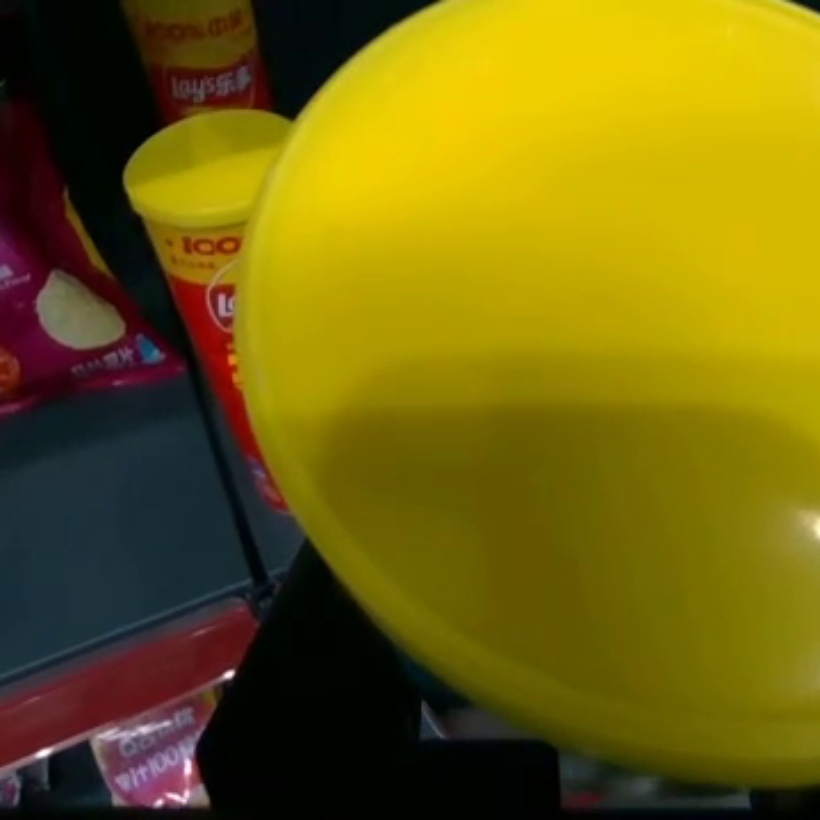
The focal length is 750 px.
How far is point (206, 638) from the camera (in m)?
0.382
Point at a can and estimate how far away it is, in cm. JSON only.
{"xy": [194, 35], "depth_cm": 39.8}
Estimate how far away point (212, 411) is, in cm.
46.7
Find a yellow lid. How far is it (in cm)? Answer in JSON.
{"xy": [194, 174], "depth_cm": 27.9}
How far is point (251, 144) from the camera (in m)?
0.291
